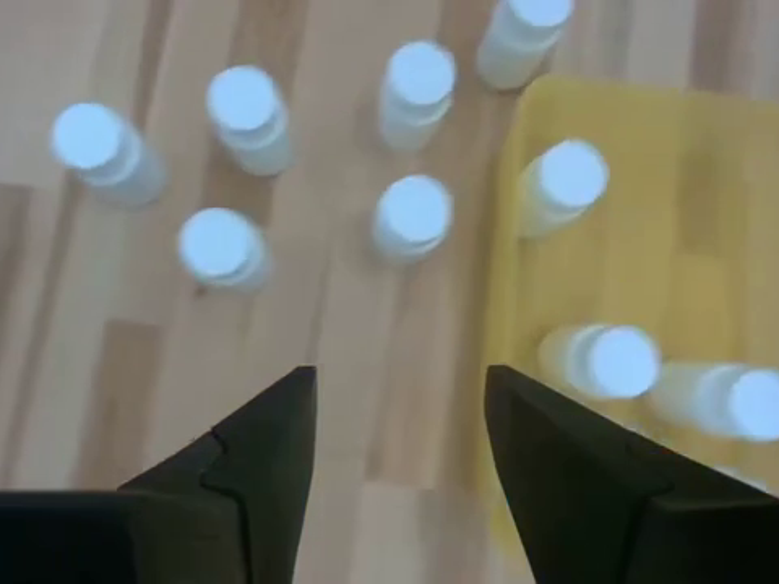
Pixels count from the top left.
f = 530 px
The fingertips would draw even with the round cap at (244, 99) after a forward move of 19.5 cm.
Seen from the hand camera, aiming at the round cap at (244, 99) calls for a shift up.
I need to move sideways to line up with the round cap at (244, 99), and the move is 6.7 cm left.
